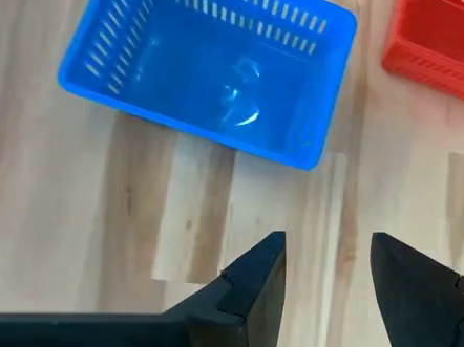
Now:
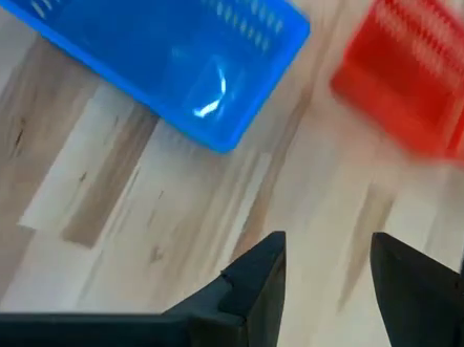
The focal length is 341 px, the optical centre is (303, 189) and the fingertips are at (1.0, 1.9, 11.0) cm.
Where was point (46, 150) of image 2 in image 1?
[153, 209]
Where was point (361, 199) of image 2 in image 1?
[444, 173]
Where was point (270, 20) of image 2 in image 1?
[313, 23]
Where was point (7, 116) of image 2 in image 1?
[115, 191]
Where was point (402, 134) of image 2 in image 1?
out of view
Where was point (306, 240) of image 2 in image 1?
[400, 227]
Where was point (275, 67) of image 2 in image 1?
[332, 68]
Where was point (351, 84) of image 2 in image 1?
[405, 59]
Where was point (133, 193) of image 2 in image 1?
[234, 228]
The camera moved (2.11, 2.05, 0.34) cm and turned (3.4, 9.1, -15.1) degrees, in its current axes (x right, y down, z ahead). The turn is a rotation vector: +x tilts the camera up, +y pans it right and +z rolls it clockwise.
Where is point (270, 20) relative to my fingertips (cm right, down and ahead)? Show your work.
Same point in image 1: (313, 23)
Lens distortion: small
Corrected for the turn = (313, 23) rotated by (-3.4, -9.1, 15.1) degrees = (299, 48)
Parallax in x = 299 − 270 = 29 px
Pixels from centre = 299 − 303 = -4 px
Depth = (focal length × move right − pixels from centre × move ahead) ÷ parallax = (341 × 2.11 − (-4) × 0.34) ÷ 29 = (719.51 − (-1.36)) ÷ 29 = 720.87 ÷ 29 = 24.9 cm
Right of the camera ≈ -2.5 cm
Down from the camera ≈ -12.5 cm
From the fingertips = (right, down, depth) − fingertips = (-2.5, -12.5, 24.9) − (1.0, 1.9, 11.0) = (-3.5, -14.4, 13.9) cm
Between the fingers? no
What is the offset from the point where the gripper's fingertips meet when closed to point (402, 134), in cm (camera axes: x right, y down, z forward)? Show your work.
Same point in image 1: out of view, so can't triangulate
Estimated depth ≈ 31.0 cm
Right of the camera = (x − centre x) × depth ÷ focal length = (402 − 303) × 31.0 ÷ 341 = 9.0 cm
Down from the camera = (y − centre y) × depth ÷ focal length = (134 − 189) × 31.0 ÷ 341 = -5.0 cm
From the fingertips = (right, down, depth) − fingertips = (9.0, -5.0, 31.0) − (1.0, 1.9, 11.0) = (8.0, -6.9, 20.0) cm
Between the fingers? no
